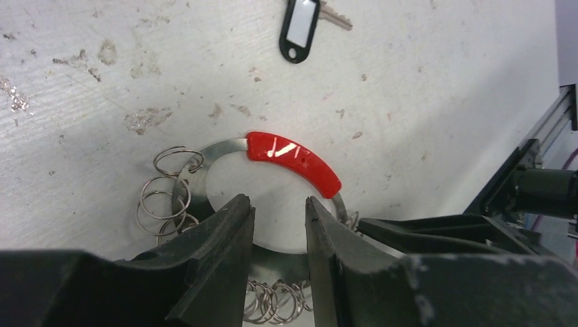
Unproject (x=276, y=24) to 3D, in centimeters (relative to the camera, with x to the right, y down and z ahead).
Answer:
(-0.7, -8.7, 17.9)

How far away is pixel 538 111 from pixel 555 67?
10.4cm

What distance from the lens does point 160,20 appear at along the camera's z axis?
142mm

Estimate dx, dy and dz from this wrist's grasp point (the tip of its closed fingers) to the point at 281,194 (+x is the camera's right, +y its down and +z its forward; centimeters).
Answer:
(0.1, 0.1, 4.1)

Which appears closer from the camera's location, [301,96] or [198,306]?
[198,306]

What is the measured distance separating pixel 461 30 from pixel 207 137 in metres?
0.299

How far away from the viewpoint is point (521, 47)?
0.404m

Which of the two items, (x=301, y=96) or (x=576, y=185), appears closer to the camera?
(x=301, y=96)

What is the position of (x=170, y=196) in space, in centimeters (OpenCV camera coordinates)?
(-6.0, 1.5, 15.0)

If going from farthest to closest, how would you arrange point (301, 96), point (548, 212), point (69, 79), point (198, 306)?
1. point (548, 212)
2. point (301, 96)
3. point (69, 79)
4. point (198, 306)

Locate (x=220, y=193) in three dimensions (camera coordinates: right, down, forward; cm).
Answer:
(-3.8, 1.5, 16.6)

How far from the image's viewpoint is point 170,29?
0.145 meters

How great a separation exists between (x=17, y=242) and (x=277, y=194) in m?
0.125

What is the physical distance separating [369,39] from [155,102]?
0.167m

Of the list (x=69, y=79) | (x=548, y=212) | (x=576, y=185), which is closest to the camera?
(x=69, y=79)

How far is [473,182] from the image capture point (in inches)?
13.72

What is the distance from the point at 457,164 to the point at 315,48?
22.4cm

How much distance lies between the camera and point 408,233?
0.186 m

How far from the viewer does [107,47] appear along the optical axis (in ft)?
0.427

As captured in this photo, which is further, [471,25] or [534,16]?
[534,16]

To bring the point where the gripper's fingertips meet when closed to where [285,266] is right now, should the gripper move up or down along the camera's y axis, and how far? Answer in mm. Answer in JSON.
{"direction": "down", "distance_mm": 48}

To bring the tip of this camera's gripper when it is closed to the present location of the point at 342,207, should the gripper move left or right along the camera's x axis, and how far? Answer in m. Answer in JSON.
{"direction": "right", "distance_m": 0.046}

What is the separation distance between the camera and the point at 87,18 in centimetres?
12.5

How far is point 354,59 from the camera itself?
22.0 centimetres

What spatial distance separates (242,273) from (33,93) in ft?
0.363

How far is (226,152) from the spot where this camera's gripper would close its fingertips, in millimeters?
42

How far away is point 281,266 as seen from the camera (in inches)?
7.56
